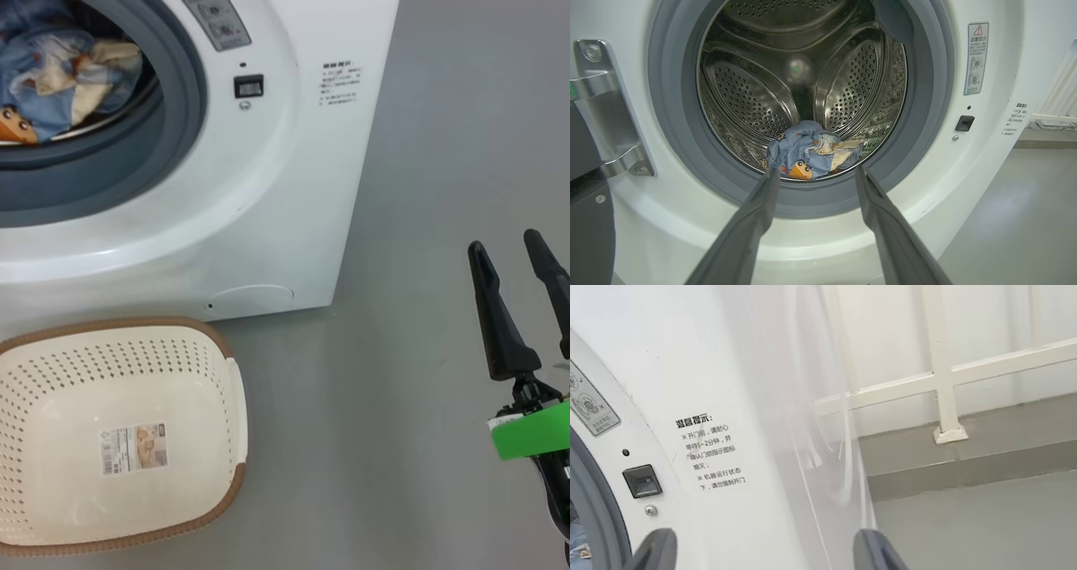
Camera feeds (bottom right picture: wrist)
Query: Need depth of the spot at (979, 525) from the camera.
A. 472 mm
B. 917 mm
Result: B.
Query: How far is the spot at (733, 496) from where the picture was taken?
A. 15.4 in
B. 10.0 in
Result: B.
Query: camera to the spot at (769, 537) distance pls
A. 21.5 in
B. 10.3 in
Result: B.
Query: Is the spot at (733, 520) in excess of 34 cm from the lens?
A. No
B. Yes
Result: A.
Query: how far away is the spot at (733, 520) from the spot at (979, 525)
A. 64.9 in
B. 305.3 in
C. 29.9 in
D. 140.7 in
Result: C.
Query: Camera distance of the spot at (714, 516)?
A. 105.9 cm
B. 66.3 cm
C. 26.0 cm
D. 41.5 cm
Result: C.
